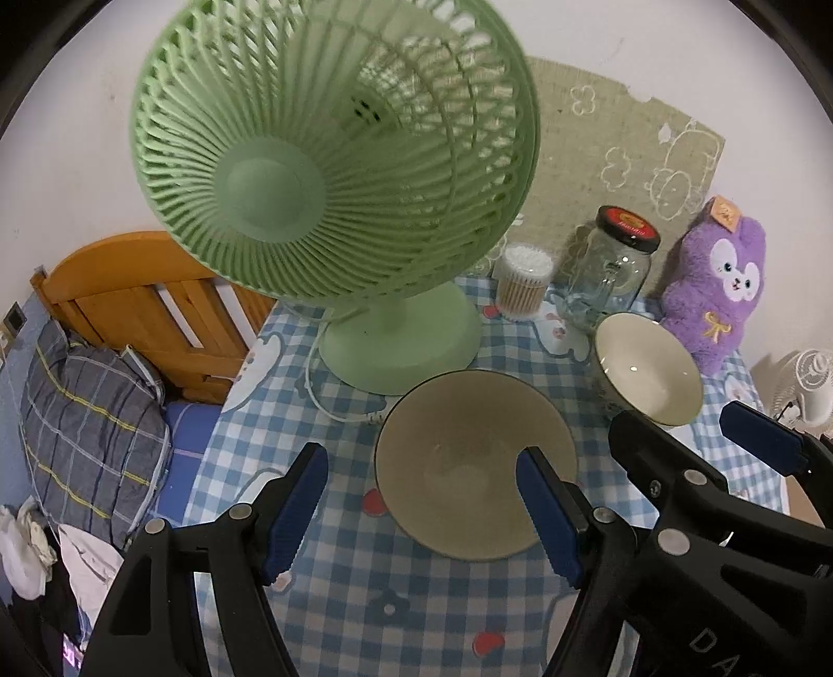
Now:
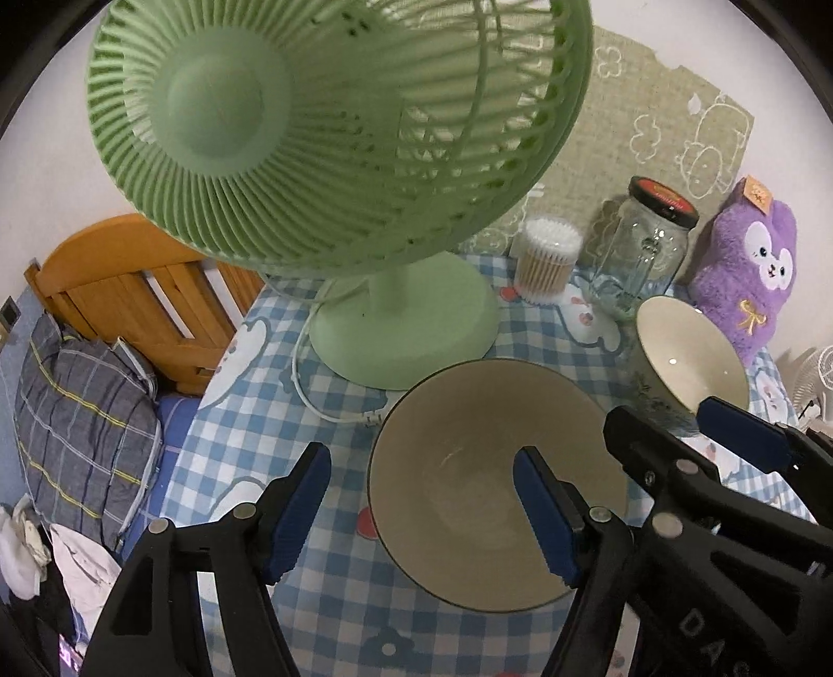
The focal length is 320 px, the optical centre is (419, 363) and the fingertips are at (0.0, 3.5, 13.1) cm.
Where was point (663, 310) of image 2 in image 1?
[622, 325]
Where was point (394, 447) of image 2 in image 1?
[393, 442]
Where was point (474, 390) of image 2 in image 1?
[456, 395]
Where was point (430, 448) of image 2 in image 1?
[423, 442]
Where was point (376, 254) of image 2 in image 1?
[381, 293]
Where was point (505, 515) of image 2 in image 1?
[485, 494]
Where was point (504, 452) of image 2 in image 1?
[484, 445]
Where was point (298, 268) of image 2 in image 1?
[319, 301]
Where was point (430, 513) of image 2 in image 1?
[422, 490]
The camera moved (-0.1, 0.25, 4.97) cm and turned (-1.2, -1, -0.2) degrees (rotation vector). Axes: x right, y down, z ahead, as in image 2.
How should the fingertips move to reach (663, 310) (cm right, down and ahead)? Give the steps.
In image 1: (622, 325)
Lens distortion: too large to triangulate
Depth ≈ 20.6 cm
Right of the camera ≈ 20.2 cm
Down from the camera ≈ -4.4 cm
From the fingertips = (right, down, depth) - fingertips = (20.2, -4.4, 20.6) - (0.0, 3.5, 13.1) = (20.2, -7.9, 7.5) cm
Would the fingertips close on that exact spot? no
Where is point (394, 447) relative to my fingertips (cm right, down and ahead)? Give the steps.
In image 1: (393, 442)
Lens distortion: too large to triangulate
Depth ≈ 14.6 cm
Right of the camera = (x - centre x) · depth / focal length = (394 - 419) · 14.6 / 320 = -1.1 cm
Down from the camera = (y - centre y) · depth / focal length = (447 - 363) · 14.6 / 320 = 3.8 cm
From the fingertips = (right, down, depth) - fingertips = (-1.1, 3.8, 14.6) - (0.0, 3.5, 13.1) = (-1.1, 0.3, 1.5) cm
Would the fingertips close on that exact spot? maybe
